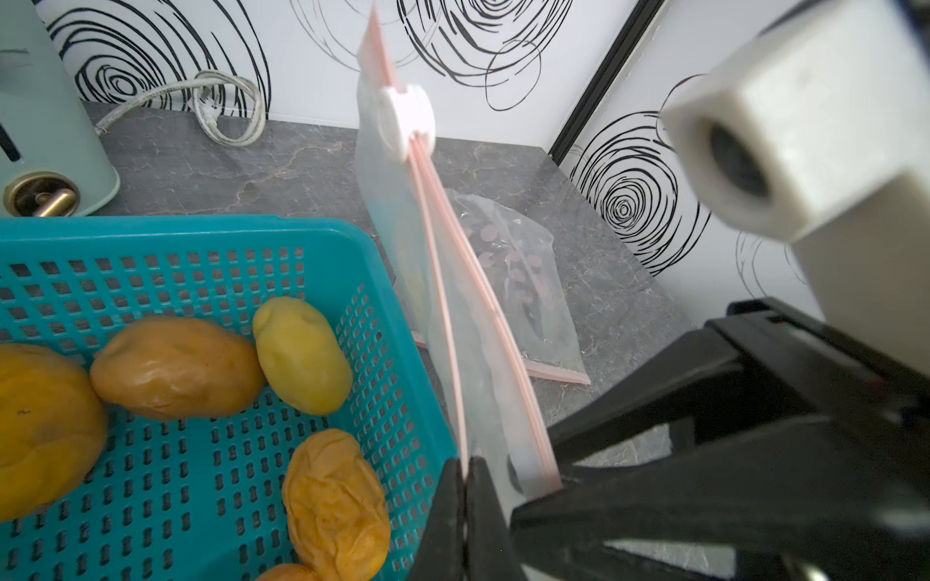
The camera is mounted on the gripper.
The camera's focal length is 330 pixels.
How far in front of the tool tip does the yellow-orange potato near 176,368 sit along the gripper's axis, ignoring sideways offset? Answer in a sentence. In the pointing direction, the distance still to close between the jaws and the yellow-orange potato near 176,368 is 3.8 inches.
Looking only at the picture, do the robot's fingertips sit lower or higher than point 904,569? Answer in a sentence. In the picture, the robot's fingertips appear higher than point 904,569.
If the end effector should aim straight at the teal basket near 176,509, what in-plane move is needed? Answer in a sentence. The lateral and vertical move bringing the gripper in line with the teal basket near 176,509 is 7.1 inches left and 4.7 inches down.
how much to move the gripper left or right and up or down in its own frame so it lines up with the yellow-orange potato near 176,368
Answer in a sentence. The in-plane displacement from the gripper axis to the yellow-orange potato near 176,368 amounts to 6.9 inches left and 1.6 inches down.
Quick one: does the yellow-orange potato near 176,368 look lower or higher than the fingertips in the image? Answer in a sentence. In the image, the yellow-orange potato near 176,368 appears higher than the fingertips.
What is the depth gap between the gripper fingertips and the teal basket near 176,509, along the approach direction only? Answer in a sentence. The approach depth from the fingertips to the teal basket near 176,509 is about 2.5 inches.
